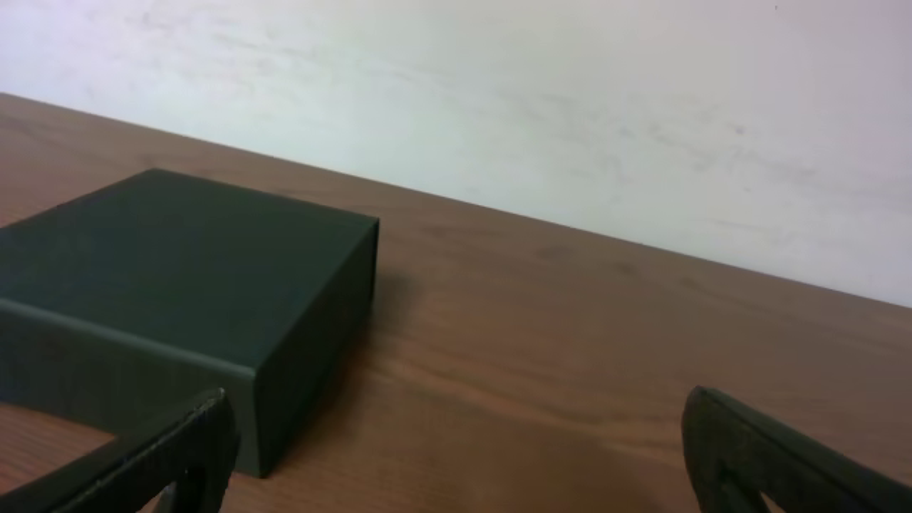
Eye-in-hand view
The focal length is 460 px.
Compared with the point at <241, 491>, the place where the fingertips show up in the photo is higher.
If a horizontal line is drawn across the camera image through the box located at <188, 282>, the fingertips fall below it.
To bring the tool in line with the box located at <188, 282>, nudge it left.
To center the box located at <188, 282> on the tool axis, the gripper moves 151 mm to the left and 52 mm down.
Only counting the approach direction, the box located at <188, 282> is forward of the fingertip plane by 159 mm.
